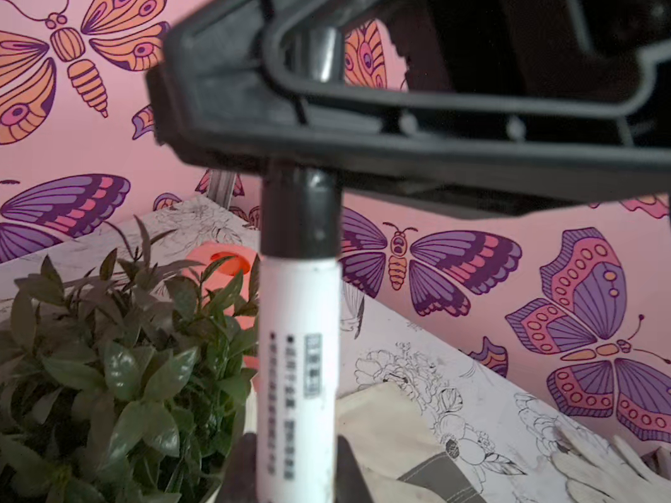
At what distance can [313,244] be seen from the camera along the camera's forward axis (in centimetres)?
6.9

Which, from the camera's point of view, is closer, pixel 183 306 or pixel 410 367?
pixel 183 306

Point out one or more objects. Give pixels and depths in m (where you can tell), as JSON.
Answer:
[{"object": "white pen", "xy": [299, 371], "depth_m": 0.070}, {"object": "black pen cap", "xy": [303, 213]}]

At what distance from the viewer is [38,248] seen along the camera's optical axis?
1.621 feet

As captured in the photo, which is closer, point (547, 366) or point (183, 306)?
point (183, 306)

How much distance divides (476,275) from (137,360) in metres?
0.54

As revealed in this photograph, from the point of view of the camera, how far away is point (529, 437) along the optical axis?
53.6 cm

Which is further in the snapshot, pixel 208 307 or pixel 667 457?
pixel 667 457

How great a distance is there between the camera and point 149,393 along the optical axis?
170 millimetres

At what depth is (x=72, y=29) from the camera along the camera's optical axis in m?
0.41

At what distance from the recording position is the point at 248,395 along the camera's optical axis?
233 millimetres

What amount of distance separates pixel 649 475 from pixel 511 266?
0.857 feet

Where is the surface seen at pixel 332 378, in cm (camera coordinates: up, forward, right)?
(-2.0, 7.4, -0.1)

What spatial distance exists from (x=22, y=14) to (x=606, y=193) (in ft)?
1.64

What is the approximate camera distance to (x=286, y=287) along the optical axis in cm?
6.9

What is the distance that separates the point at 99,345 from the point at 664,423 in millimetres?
675

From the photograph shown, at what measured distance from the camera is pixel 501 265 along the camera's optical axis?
615mm

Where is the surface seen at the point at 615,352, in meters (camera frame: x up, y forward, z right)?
(-0.117, 0.593, 0.351)
